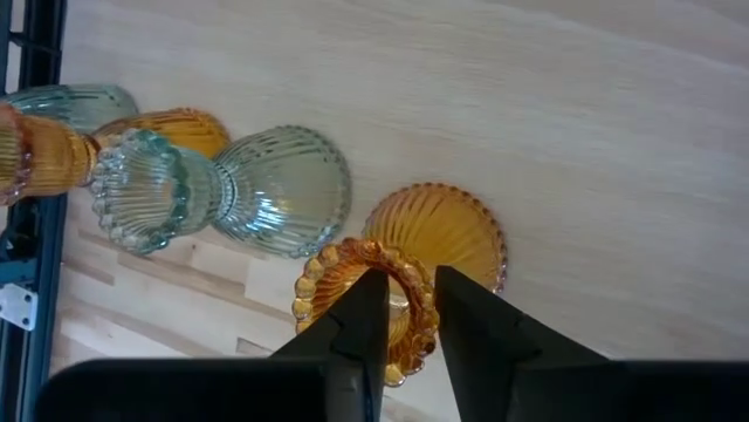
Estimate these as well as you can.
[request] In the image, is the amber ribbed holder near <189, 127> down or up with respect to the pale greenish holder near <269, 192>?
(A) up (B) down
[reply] (A) up
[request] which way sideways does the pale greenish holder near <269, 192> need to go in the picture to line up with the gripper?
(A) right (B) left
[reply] (A) right
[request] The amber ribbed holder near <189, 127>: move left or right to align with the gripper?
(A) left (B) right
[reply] (B) right
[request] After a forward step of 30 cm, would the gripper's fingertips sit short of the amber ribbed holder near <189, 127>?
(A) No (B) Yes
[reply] (A) No
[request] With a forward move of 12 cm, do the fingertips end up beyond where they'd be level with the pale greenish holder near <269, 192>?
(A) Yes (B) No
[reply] (A) Yes
